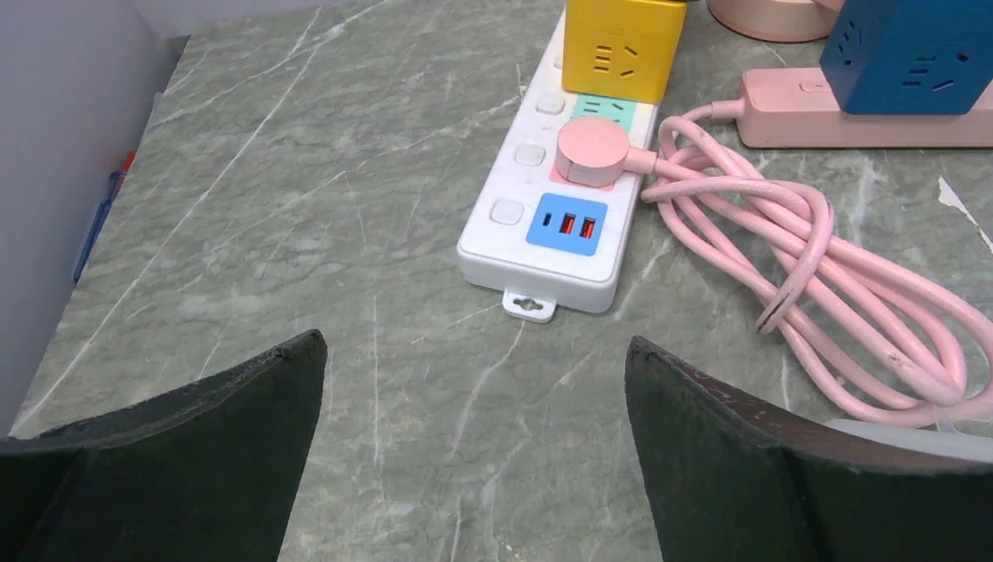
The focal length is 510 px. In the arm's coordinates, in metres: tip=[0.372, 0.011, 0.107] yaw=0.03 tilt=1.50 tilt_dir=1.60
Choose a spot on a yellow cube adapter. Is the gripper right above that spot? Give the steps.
Yellow cube adapter: at (622, 32)
Going straight down, the gripper lands at: (504, 443)
Offset right in the picture ≈ 0.071 m
Offset up in the picture ≈ 0.184 m
Picture right, in the arm's axes = (cos(yaw), sin(yaw)) = (cos(0.03), sin(0.03)) = (1.000, 0.030)
Picture up, in the arm's axes = (-sin(yaw), cos(yaw)) = (-0.030, 1.000)
Move = offset right × picture right + offset up × picture up = 0.071 × (1.000, 0.030) + 0.184 × (-0.030, 1.000) = (0.065, 0.186) m
Goal = tip + move = (0.372, 0.011) + (0.065, 0.186) = (0.437, 0.197) m
Length of the move = √(0.065² + 0.186²) = 0.197 m
Lined up (within 0.02 m)? 0.197 ≥ 0.02, so no
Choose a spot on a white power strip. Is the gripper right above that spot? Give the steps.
White power strip: at (542, 240)
Going straight down, the gripper lands at: (504, 443)
Offset right in the picture ≈ 0.023 m
Offset up in the picture ≈ 0.086 m
Picture right, in the arm's axes = (cos(yaw), sin(yaw)) = (cos(0.03), sin(0.03)) = (1.000, 0.030)
Picture up, in the arm's axes = (-sin(yaw), cos(yaw)) = (-0.030, 1.000)
Move = offset right × picture right + offset up × picture up = 0.023 × (1.000, 0.030) + 0.086 × (-0.030, 1.000) = (0.020, 0.087) m
Goal = tip + move = (0.372, 0.011) + (0.020, 0.087) = (0.392, 0.098) m
Length of the move = √(0.020² + 0.087²) = 0.089 m
Lined up (within 0.02 m)? 0.089 ≥ 0.02, so no
